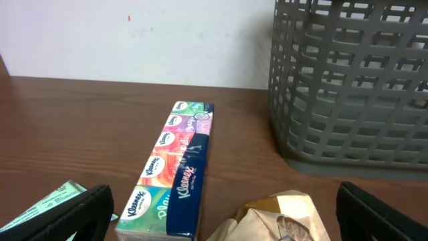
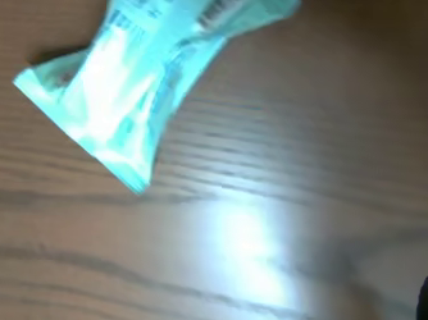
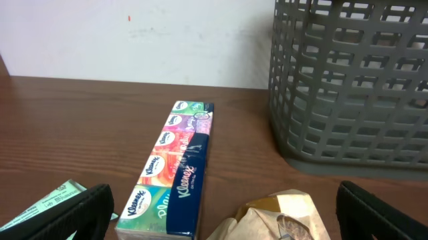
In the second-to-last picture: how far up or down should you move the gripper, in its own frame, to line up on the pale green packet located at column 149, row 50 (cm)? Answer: A correction of 3.4 centimetres up.
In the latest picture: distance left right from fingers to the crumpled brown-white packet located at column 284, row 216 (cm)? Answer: That's 7.0 centimetres to the right.
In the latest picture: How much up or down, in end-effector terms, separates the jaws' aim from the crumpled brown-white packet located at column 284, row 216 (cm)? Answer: About 11.3 centimetres down.
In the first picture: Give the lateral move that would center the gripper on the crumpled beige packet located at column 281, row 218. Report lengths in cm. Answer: Maybe 6.5 centimetres to the right.
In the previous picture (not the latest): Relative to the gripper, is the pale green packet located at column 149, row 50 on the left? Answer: Yes.
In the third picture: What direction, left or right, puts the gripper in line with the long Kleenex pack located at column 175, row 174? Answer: Left.
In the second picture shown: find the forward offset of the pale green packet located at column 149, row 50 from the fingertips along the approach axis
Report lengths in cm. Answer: The pale green packet located at column 149, row 50 is 11.6 centimetres ahead.
